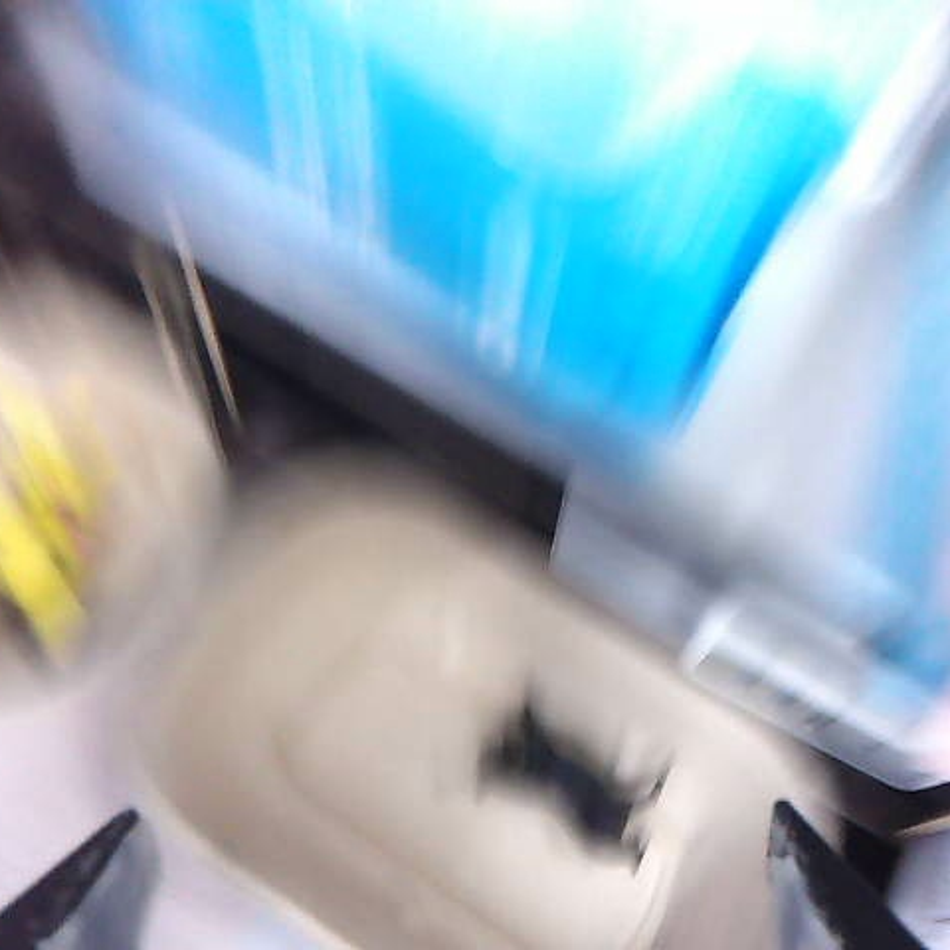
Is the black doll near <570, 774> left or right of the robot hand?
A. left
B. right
B
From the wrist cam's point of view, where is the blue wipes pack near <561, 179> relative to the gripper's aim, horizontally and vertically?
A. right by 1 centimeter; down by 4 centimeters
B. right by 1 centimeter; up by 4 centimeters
B
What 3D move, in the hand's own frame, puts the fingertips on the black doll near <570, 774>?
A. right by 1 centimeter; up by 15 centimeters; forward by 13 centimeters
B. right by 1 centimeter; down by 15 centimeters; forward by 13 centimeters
B
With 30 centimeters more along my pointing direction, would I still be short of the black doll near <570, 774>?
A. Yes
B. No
B
